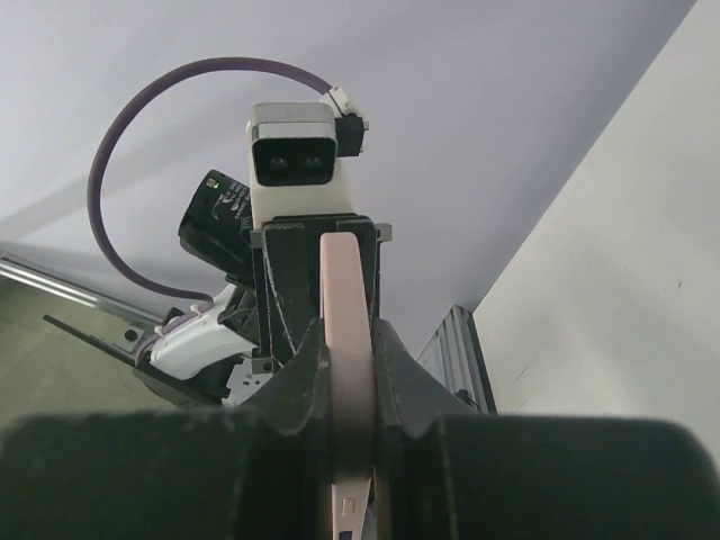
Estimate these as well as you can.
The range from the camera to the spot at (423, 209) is 0.77 m.
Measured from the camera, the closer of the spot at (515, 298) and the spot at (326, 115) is the spot at (326, 115).
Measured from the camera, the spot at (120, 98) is 0.68 m away.
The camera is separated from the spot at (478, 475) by 0.03 m.
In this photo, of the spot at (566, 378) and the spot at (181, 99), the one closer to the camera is the spot at (566, 378).
